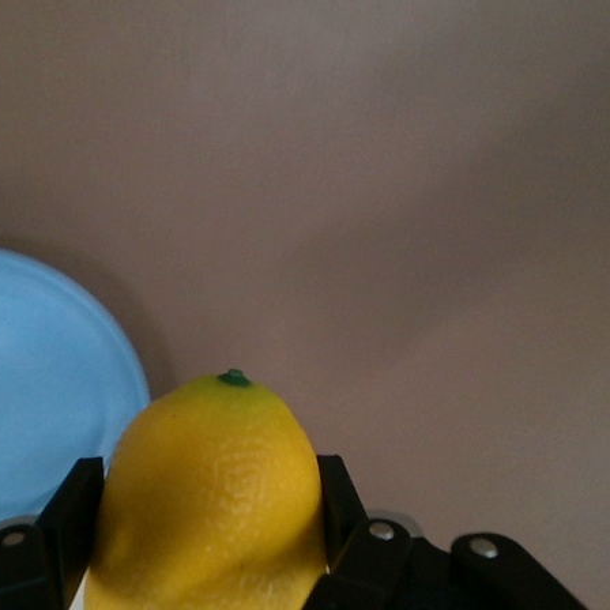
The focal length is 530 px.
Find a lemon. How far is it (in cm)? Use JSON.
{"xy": [209, 522], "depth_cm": 11.5}
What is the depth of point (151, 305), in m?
0.308
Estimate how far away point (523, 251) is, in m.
0.316
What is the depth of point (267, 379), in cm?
32.0
